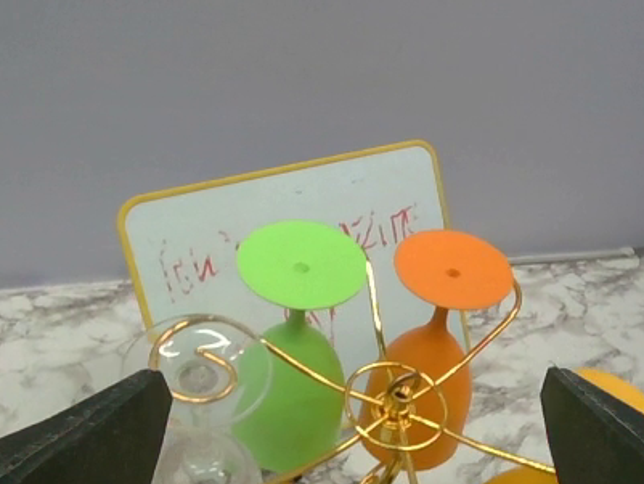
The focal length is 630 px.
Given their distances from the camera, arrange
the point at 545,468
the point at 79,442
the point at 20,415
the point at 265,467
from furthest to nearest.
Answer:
the point at 20,415 > the point at 265,467 > the point at 545,468 > the point at 79,442

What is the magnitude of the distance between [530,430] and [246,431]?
16.72 inches

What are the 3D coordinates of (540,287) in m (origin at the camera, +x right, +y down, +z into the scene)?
(0.328, 0.067, 0.917)

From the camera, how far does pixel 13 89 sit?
648 millimetres

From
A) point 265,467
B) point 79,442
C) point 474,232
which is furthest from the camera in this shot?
point 474,232

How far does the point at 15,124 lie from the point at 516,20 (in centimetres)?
54.3

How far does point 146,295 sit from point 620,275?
0.743 meters

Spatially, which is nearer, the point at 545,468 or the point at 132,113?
the point at 545,468

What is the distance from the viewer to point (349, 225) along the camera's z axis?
0.662 meters

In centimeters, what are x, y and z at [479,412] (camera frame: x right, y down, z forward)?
(18.8, 20.3, 72.4)

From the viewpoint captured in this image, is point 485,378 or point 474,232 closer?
point 485,378

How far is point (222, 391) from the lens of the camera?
0.300 meters

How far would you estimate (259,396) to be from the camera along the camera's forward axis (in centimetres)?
30.3

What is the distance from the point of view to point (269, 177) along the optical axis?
622mm

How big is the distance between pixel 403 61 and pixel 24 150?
41.2cm

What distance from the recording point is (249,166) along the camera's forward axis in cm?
76.3

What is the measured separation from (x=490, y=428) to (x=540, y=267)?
1.111 feet

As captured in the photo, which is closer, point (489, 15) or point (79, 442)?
point (79, 442)

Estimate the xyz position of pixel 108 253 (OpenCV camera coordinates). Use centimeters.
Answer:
(-25.9, 1.5, 79.8)

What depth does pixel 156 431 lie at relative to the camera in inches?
5.62

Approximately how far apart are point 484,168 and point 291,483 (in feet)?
1.574

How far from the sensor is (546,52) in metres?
0.750

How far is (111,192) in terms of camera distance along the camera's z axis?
0.744 meters
